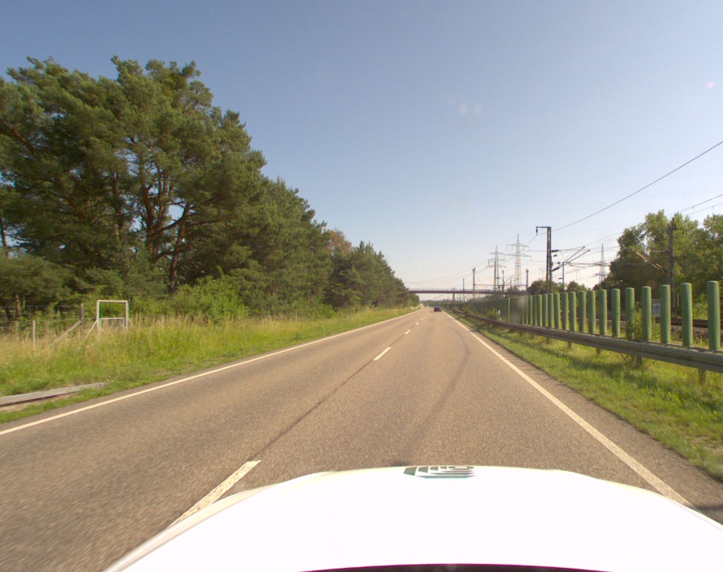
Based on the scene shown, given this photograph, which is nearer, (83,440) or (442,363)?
(83,440)

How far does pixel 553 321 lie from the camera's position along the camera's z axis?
46.8 feet

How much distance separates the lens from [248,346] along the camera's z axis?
17949mm

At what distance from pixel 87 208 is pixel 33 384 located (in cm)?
2013

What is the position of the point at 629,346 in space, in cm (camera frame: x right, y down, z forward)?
(606, 135, 877)

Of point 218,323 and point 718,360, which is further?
point 218,323

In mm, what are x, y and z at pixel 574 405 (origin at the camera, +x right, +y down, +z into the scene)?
(3234, 1781, 5969)

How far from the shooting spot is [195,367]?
1289 centimetres

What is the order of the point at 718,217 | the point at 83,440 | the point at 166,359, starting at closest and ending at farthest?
1. the point at 83,440
2. the point at 166,359
3. the point at 718,217

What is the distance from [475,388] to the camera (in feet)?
25.1

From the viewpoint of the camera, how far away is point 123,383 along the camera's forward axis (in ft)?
32.3

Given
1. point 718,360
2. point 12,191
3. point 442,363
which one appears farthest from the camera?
point 12,191

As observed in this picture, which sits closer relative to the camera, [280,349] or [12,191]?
[280,349]

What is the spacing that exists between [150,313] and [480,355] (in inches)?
482

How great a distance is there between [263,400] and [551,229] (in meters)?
45.3

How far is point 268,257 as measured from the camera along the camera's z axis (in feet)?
107

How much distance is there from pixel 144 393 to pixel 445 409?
5.79 m

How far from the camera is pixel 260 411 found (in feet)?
22.1

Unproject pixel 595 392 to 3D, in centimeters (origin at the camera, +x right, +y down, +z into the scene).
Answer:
(397, 177, 664)

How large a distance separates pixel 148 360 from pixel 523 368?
33.4ft

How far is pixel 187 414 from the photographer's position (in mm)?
6782

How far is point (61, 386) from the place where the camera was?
9807 millimetres

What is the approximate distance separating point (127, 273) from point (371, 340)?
530 inches
